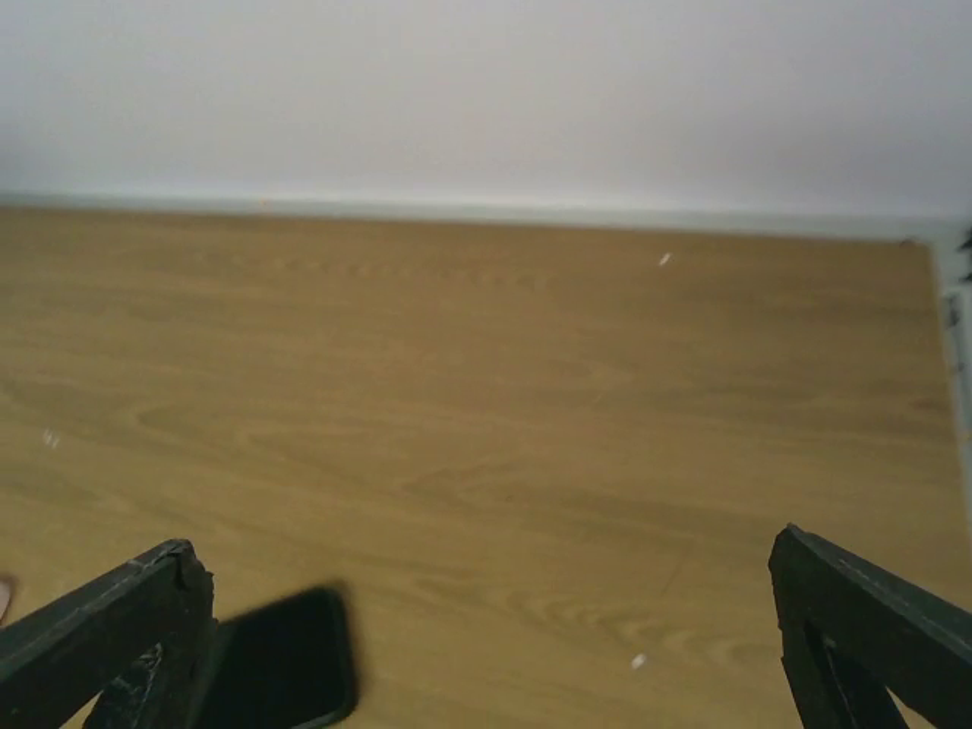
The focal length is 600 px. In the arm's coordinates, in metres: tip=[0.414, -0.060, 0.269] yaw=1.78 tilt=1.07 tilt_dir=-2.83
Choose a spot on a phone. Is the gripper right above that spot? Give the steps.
Phone: pixel (278, 672)
Going straight down, the gripper lands at: (590, 708)
Gap right in the image: about -0.174 m
Gap up in the image: about 0.022 m
Image right, in the arm's axes = (cos(yaw), sin(yaw)) = (cos(1.78), sin(1.78)) = (-0.208, 0.978)
Image up, in the arm's axes = (-sin(yaw), cos(yaw)) = (-0.978, -0.208)
Move = gap right * image right + gap up * image up = -0.174 * (-0.208, 0.978) + 0.022 * (-0.978, -0.208) = (0.015, -0.175) m
New position = tip + move = (0.414, -0.060) + (0.015, -0.175) = (0.429, -0.235) m
Length of the move = sqrt(0.015^2 + (-0.175)^2) = 0.176 m
Lined up (within 0.02 m)? 0.176 >= 0.02, so no
